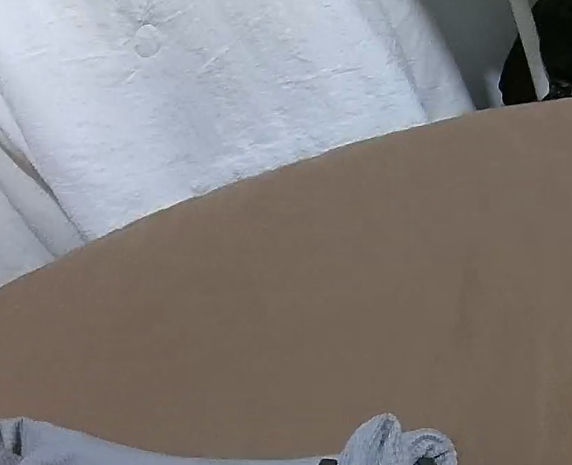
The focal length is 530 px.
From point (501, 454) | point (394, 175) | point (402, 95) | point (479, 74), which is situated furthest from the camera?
point (479, 74)

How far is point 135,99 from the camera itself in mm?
663

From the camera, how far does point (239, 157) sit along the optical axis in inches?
26.02

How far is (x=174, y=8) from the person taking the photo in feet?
2.019

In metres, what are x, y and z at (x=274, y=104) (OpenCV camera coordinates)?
(-0.016, -0.151, 0.628)

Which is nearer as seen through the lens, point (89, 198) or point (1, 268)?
point (89, 198)

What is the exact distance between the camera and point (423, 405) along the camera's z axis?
0.202 meters

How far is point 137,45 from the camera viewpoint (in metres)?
0.641

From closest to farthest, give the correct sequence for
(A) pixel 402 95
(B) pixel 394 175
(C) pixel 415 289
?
(C) pixel 415 289 < (B) pixel 394 175 < (A) pixel 402 95

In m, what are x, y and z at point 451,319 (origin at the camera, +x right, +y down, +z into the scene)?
(0.075, 0.039, 0.237)

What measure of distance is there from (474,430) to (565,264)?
9.9 cm

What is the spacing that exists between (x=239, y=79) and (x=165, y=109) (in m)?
0.102

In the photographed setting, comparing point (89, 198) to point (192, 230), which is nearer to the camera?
point (192, 230)

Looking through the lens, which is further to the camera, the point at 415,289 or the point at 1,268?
the point at 1,268

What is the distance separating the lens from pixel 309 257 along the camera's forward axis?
0.334 metres

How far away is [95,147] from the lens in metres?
0.677

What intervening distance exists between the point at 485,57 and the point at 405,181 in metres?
0.518

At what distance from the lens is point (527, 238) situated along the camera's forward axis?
0.259m

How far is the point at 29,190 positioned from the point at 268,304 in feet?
2.159

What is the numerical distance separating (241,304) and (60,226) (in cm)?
62.0

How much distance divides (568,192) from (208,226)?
27.7 cm

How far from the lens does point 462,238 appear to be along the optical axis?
28.3cm

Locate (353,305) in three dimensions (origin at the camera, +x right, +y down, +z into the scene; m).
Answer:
(0.034, 0.037, 0.276)
